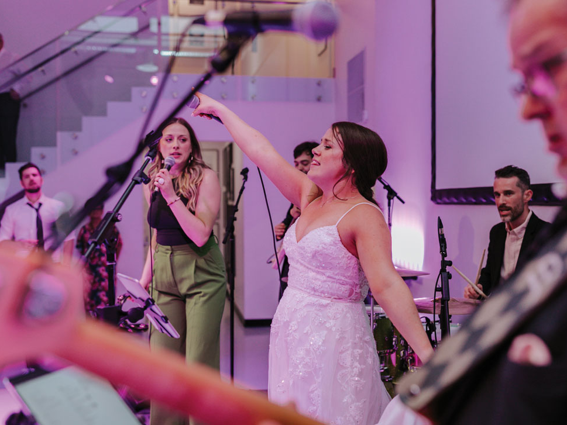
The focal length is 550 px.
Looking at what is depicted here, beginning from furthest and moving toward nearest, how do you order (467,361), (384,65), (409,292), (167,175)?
(384,65)
(167,175)
(409,292)
(467,361)

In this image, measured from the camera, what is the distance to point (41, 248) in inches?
66.9

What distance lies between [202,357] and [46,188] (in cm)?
412

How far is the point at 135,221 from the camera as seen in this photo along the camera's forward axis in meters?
6.54

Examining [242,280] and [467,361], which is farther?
[242,280]

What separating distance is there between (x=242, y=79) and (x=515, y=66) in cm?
640

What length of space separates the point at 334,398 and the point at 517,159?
205 centimetres

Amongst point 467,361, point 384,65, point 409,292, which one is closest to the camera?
point 467,361

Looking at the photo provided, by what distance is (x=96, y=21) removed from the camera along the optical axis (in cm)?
640

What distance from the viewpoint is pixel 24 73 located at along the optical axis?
6.17 metres

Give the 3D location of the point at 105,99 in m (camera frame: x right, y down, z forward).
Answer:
(-2.04, -1.30, 6.43)

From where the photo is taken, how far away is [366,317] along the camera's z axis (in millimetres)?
2185

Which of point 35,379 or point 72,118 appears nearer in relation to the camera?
point 35,379

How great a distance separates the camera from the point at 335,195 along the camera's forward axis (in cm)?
221

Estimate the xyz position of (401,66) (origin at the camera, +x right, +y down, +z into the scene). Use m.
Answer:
(1.16, -1.43, 5.34)

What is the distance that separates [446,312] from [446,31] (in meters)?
2.73

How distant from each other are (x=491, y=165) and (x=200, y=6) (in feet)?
8.41

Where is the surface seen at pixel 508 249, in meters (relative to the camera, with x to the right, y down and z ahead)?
(1.27, 0.21, 3.03)

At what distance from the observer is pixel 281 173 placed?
232 centimetres

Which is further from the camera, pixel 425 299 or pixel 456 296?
pixel 456 296

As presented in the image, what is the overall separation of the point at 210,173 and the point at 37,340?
268cm

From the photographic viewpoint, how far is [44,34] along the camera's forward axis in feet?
25.9

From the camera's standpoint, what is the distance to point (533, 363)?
48 cm
